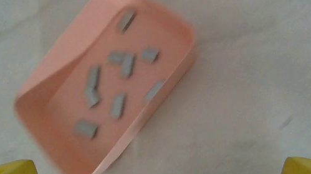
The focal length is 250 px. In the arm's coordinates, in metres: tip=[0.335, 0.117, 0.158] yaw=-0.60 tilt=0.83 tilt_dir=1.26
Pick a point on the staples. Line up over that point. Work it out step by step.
Staples: at (127, 66)
Going straight down, the gripper lands at: (204, 165)
Error right in the picture: about -0.078 m
Error up in the picture: about 0.105 m
Picture right, in the arm's axes = (cos(yaw), sin(yaw)) = (cos(-0.60), sin(-0.60)) = (0.825, -0.565)
Picture up, in the arm's axes = (-sin(yaw), cos(yaw)) = (0.565, 0.825)
Move = error right * picture right + error up * picture up = -0.078 * (0.825, -0.565) + 0.105 * (0.565, 0.825) = (-0.005, 0.131) m
Target = tip + move = (0.335, 0.117) + (-0.005, 0.131) = (0.330, 0.248) m
Distance to move = sqrt((-0.005)^2 + 0.131^2) = 0.131 m
Lined up before moving (within 0.02 m)? 0.131 >= 0.02, so no
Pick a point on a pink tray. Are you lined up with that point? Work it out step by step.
Pink tray: at (77, 48)
Going straight down, the gripper lands at: (204, 165)
Error right in the picture: about -0.138 m
Error up in the picture: about 0.131 m
Picture right, in the arm's axes = (cos(yaw), sin(yaw)) = (cos(-0.60), sin(-0.60)) = (0.825, -0.565)
Picture up, in the arm's axes = (-sin(yaw), cos(yaw)) = (0.565, 0.825)
Move = error right * picture right + error up * picture up = -0.138 * (0.825, -0.565) + 0.131 * (0.565, 0.825) = (-0.040, 0.186) m
Target = tip + move = (0.335, 0.117) + (-0.040, 0.186) = (0.295, 0.303) m
Distance to move = sqrt((-0.040)^2 + 0.186^2) = 0.190 m
Lined up (within 0.02 m)? 0.190 >= 0.02, so no
